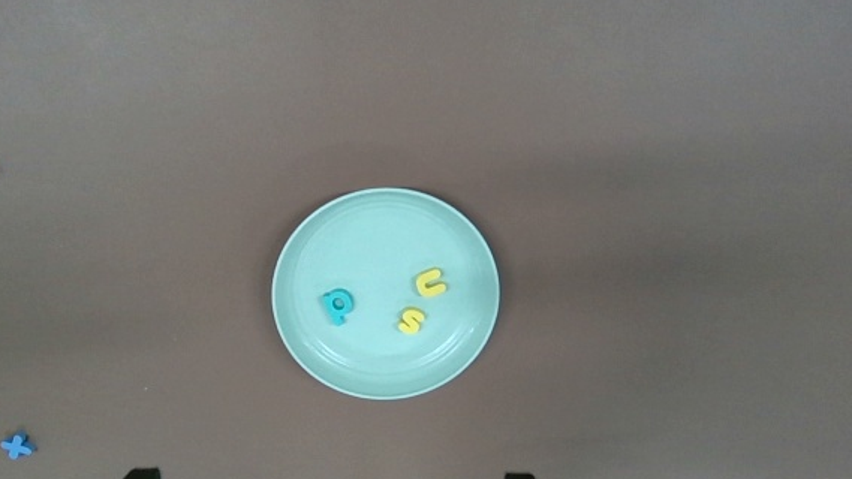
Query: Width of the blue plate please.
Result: It measures about 196 millimeters.
